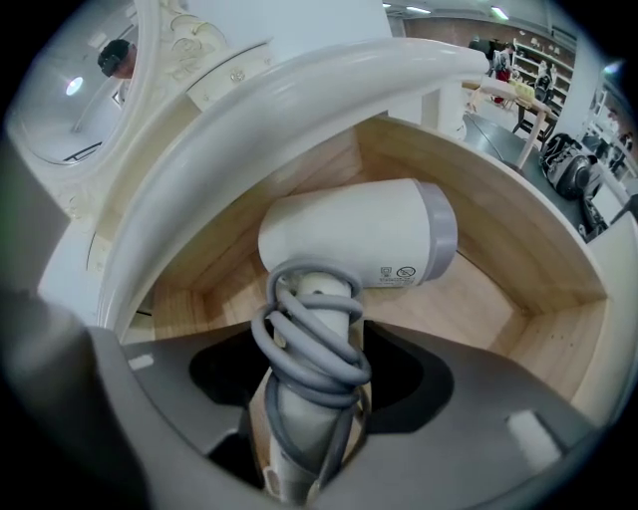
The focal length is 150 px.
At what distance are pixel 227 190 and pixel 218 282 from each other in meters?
0.185

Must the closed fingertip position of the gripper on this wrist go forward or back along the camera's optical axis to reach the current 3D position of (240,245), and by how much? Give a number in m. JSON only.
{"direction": "forward", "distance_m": 0.074}

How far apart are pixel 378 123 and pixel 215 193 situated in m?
0.150

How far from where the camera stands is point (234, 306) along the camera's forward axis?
17.4 cm

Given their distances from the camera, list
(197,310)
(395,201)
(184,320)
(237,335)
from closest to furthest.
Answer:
(237,335) < (395,201) < (184,320) < (197,310)

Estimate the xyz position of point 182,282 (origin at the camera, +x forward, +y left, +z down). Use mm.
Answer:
(159, 182, 38)

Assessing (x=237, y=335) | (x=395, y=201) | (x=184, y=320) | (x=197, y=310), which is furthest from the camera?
(x=197, y=310)

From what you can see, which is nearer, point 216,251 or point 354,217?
point 354,217

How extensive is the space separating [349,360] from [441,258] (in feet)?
0.251

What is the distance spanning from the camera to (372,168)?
6.44 inches

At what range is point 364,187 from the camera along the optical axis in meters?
0.091

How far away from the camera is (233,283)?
187 millimetres

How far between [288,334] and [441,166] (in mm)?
154

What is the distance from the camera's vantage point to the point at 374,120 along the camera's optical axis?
0.111 metres

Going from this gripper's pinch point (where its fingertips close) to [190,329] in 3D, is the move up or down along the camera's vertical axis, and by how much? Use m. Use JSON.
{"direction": "down", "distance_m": 0.043}

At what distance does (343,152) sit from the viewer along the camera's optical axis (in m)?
0.155

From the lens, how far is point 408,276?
3.44 inches

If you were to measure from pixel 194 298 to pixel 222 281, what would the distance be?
0.169 feet

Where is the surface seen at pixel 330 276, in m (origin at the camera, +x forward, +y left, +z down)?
(0.090, -0.007, 0.014)

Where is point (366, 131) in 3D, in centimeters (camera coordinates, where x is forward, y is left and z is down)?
(13.0, -4.9, -12.9)

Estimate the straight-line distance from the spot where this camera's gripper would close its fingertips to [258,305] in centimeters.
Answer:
8.5

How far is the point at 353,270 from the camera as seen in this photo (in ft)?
0.327

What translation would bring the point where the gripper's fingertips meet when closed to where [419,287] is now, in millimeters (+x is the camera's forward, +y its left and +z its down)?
(7, -92, -25)

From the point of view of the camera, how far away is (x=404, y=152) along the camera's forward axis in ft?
0.368

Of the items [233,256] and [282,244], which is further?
[233,256]

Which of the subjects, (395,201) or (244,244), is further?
(244,244)

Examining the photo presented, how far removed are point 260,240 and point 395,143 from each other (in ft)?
0.476
